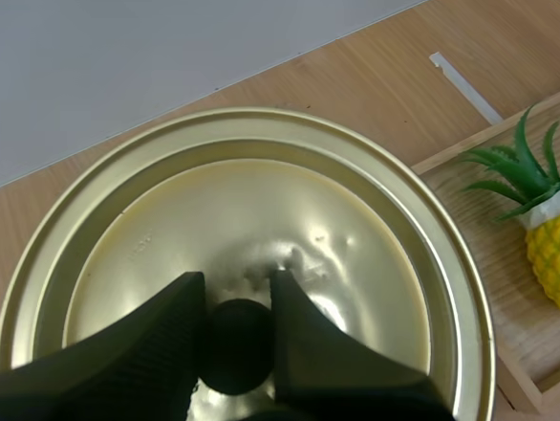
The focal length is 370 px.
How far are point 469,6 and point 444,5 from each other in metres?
0.024

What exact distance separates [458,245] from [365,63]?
9.51 inches

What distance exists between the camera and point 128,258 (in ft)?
0.477

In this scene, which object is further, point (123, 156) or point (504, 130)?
point (504, 130)

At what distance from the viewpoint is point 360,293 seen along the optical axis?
0.469 feet

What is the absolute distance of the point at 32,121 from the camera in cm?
29.9

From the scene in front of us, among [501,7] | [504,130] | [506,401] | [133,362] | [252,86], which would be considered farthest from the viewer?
[501,7]

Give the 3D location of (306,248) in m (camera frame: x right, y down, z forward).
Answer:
(0.010, 0.015, 0.146)

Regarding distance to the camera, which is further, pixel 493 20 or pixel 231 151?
pixel 493 20

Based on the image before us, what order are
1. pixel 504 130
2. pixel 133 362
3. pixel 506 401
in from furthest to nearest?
pixel 504 130
pixel 506 401
pixel 133 362

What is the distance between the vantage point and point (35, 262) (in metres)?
0.137

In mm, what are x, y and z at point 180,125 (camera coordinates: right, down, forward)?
(-40, -34, 149)

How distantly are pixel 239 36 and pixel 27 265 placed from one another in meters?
0.267

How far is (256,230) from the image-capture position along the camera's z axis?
0.147 meters

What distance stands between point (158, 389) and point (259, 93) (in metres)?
0.276

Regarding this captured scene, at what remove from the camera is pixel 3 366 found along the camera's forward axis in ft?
0.422

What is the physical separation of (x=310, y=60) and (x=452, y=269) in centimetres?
25.4

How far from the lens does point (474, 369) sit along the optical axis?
13.0cm

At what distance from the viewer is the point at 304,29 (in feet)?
1.084

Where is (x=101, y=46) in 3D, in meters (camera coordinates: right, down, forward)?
(-0.159, -0.146, 0.327)

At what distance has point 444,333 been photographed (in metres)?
0.136

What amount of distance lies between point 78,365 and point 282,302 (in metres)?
0.049

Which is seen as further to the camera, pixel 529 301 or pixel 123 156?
pixel 529 301
